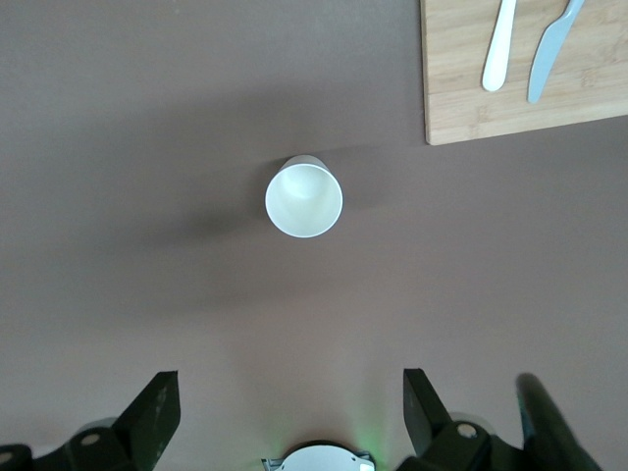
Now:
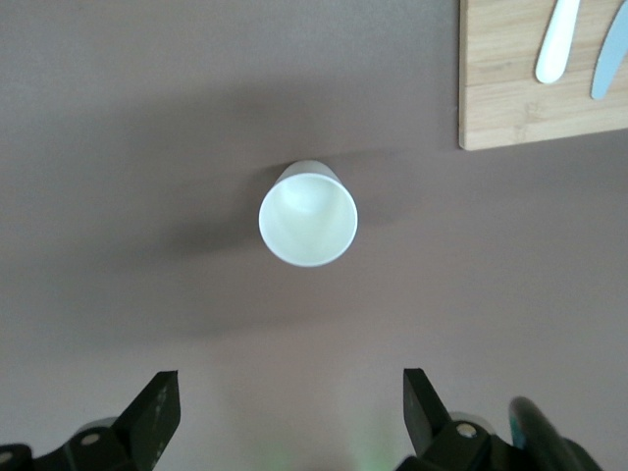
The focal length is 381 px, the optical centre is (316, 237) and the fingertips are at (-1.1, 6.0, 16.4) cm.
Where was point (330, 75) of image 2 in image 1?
[320, 86]
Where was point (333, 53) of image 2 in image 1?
[322, 69]
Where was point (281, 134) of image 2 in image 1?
[282, 134]
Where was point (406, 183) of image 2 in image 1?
[385, 172]
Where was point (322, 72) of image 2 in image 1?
[314, 83]
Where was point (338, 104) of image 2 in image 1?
[327, 109]
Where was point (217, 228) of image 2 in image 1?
[230, 211]
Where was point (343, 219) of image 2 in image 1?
[332, 200]
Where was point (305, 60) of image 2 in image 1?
[300, 74]
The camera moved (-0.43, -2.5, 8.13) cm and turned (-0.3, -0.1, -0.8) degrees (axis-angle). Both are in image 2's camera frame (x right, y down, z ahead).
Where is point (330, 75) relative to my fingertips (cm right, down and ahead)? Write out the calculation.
Same point in image 1: (320, 86)
Lens distortion: small
Corrected for the turn = (320, 86) rotated by (0.3, 0.1, 0.8) degrees = (323, 84)
Parallax in y = 84 − 75 = 9 px, too small to triangulate
Depth by eye ≈ 32.1 cm
Right of the camera = (x − centre x) × depth ÷ focal length = (330 − 316) × 32.1 ÷ 381 = 1.2 cm
Down from the camera = (y − centre y) × depth ÷ focal length = (75 − 237) × 32.1 ÷ 381 = -13.6 cm
Offset = (right, down, depth) − fingertips = (1.2, -13.6, 32.1) − (-1.1, 6.0, 16.4) = (2.3, -19.6, 15.7) cm
Between the fingers? no
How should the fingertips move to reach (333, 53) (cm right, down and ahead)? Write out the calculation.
Same point in image 1: (322, 69)
Lens distortion: small
Corrected for the turn = (322, 69) rotated by (0.3, 0.1, 0.8) degrees = (325, 67)
Parallax in y = 67 − 53 = 14 px
Pixels from centre = 67 − 237 = -170 px
Depth = (focal length × move down − pixels from centre × move ahead) ÷ parallax = (381 × (-2.5) − (-170) × 8.13) ÷ 14 = (-952.5 − (-1382.1)) ÷ 14 = 429.6 ÷ 14 = 30.7 cm
Right of the camera = (x − centre x) × depth ÷ focal length = (333 − 316) × 30.7 ÷ 381 = 1.4 cm
Down from the camera = (y − centre y) × depth ÷ focal length = (53 − 237) × 30.7 ÷ 381 = -14.8 cm
Offset = (right, down, depth) − fingertips = (1.4, -14.8, 30.7) − (-1.1, 6.0, 16.4) = (2.5, -20.8, 14.3) cm
Between the fingers? no
